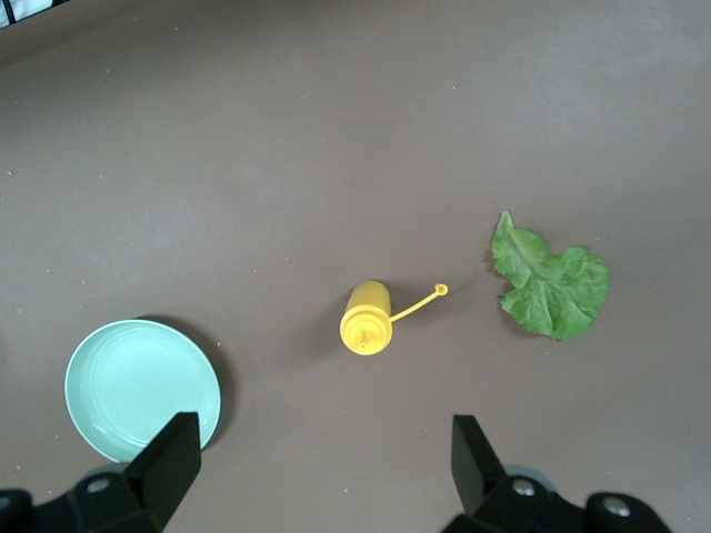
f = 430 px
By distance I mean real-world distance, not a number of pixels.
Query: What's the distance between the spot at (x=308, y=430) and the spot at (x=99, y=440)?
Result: 271 millimeters
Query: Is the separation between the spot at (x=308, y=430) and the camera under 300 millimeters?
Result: No
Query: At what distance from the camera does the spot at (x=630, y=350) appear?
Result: 522 millimeters
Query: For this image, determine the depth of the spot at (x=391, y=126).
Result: 497 millimeters
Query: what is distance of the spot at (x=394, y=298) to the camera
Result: 526 millimeters
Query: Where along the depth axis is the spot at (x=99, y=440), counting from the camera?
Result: 551 millimeters
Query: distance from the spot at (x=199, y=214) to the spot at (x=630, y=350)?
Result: 552 millimeters
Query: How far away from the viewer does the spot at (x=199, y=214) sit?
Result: 523 millimeters
